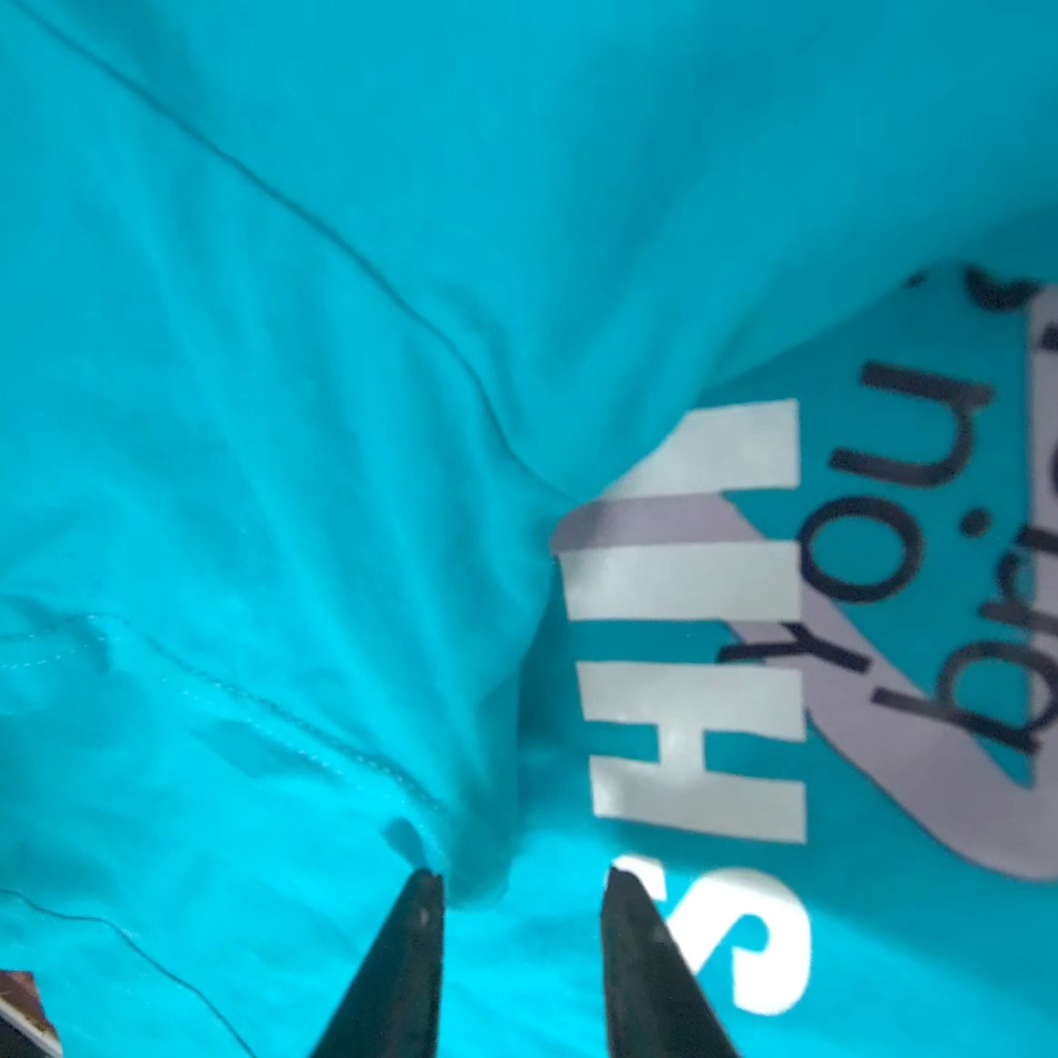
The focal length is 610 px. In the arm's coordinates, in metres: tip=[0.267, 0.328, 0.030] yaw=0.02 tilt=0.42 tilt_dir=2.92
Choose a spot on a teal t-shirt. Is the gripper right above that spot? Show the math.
Teal t-shirt: at (214, 315)
Going straight down, the gripper lands at: (544, 822)
Gap right in the picture ≈ -0.046 m
Gap up in the picture ≈ 0.078 m
Picture right, in the arm's axes = (cos(yaw), sin(yaw)) = (cos(0.02), sin(0.02)) = (1.000, 0.020)
Picture up, in the arm's axes = (-sin(yaw), cos(yaw)) = (-0.020, 1.000)
Move = gap right × picture right + gap up × picture up = -0.046 × (1.000, 0.020) + 0.078 × (-0.020, 1.000) = (-0.048, 0.077) m
Goal = tip + move = (0.267, 0.328) + (-0.048, 0.077) = (0.219, 0.405) m
Length of the move = √((-0.048)² + 0.077²) = 0.091 m
Lined up (within 0.02 m)? 0.091 ≥ 0.02, so no
